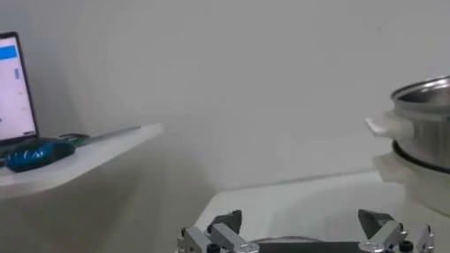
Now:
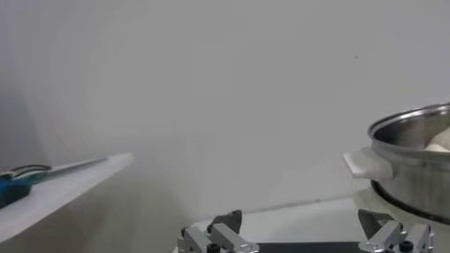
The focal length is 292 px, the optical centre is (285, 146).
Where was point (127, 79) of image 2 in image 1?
[156, 53]
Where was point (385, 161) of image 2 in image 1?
[407, 121]
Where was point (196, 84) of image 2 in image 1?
[221, 58]
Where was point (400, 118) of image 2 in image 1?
[424, 86]
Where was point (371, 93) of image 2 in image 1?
[395, 66]
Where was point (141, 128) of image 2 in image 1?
[169, 101]
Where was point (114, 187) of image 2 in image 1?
[144, 157]
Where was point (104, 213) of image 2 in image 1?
[135, 182]
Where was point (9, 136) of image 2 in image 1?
[51, 108]
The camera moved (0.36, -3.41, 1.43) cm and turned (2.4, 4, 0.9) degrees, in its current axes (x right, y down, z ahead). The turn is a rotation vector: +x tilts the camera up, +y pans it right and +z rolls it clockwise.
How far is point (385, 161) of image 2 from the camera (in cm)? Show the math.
In image 1: (407, 121)
Lens distortion: small
Without the rotation = (407, 121) rotated by (-2.4, -4, -0.9) degrees = (383, 132)
Parallax in y = 132 - 161 = -29 px
Pixels from centre = 132 - 146 = -14 px
Depth = (focal length · move down - pixels from centre · move ahead) / parallax = (292 · (-3.41) - (-14) · 1.43) / (-29) = (-995.72 - (-20.02)) / (-29) = -975.7 / (-29) = 33.6 cm
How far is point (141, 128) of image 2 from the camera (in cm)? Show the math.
In image 1: (169, 101)
Lens distortion: small
Without the rotation = (169, 101) rotated by (-2.4, -4, -0.9) degrees = (145, 114)
Parallax in y = 114 - 128 = -14 px
Pixels from centre = 114 - 146 = -32 px
Depth = (focal length · move down - pixels from centre · move ahead) / parallax = (292 · (-3.41) - (-32) · 1.43) / (-14) = (-995.72 - (-45.76)) / (-14) = -949.96 / (-14) = 67.9 cm
